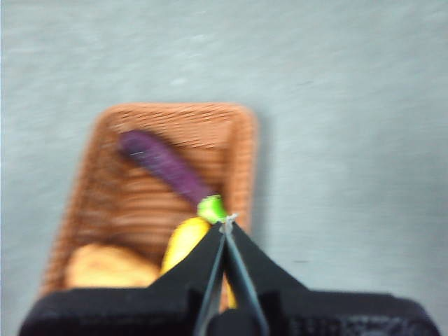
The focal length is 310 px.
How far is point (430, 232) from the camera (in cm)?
35.0
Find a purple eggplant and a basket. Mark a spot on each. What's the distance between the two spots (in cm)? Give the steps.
Purple eggplant: pixel (138, 145), depth ≈ 37.9 cm
Basket: pixel (120, 206), depth ≈ 39.3 cm
Offset in the image plane ≈ 7.9 cm
Depth offset = 39.3 - 37.9 = 1.4 cm
Total distance = sqrt(offset in the image plane^2 + depth offset^2) = sqrt(7.9^2 + 1.4^2) = 8.0 cm
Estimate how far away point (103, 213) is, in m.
0.370
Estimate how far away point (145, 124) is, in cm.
39.8
